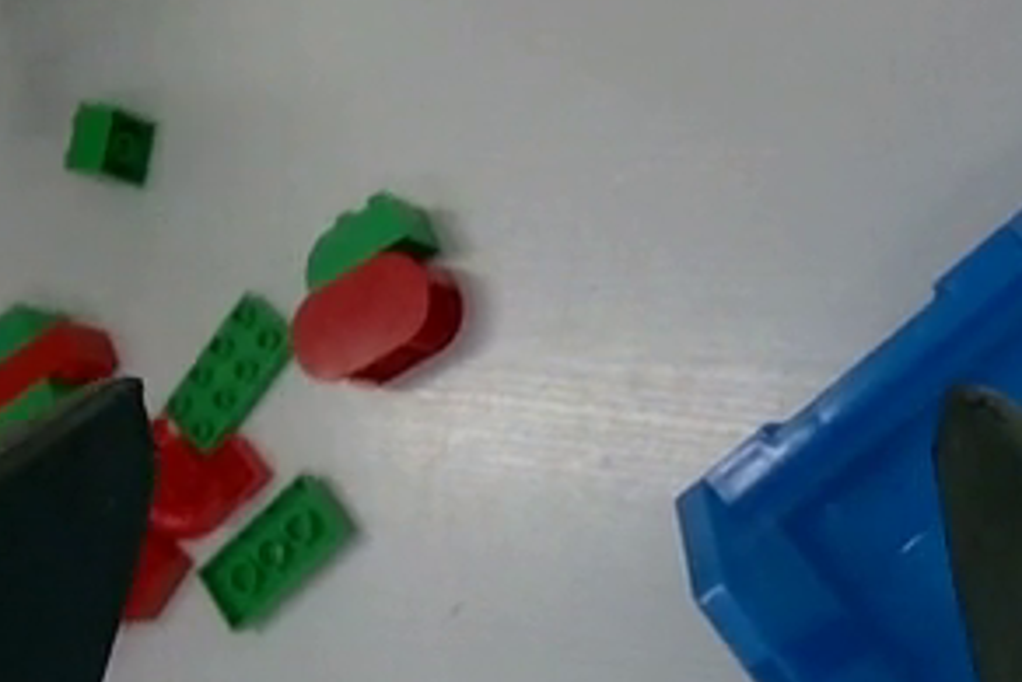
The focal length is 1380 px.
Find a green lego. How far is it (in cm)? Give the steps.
Pixel: (292, 540)
Endpoints: (220, 610), (334, 496)
Size in the image = √((334 - 220)² + (610 - 496)²) = 161 px
Physical size ≈ 6.7 cm
Distance from the camera = focal length · physical size / size in the image = 1380 · 6.7 / 161 = 57.4 cm
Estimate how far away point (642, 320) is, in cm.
52.7
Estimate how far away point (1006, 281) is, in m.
0.430
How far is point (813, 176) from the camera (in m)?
0.515
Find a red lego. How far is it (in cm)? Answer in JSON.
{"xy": [75, 354], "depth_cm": 58.5}
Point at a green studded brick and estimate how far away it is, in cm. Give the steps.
Pixel: (113, 145)
Endpoints: (71, 134), (153, 151)
Size in the image = √((153 - 71)² + (151 - 134)²) = 84 px
Physical size ≈ 3.6 cm
Distance from the camera = focal length · physical size / size in the image = 1380 · 3.6 / 84 = 59.1 cm
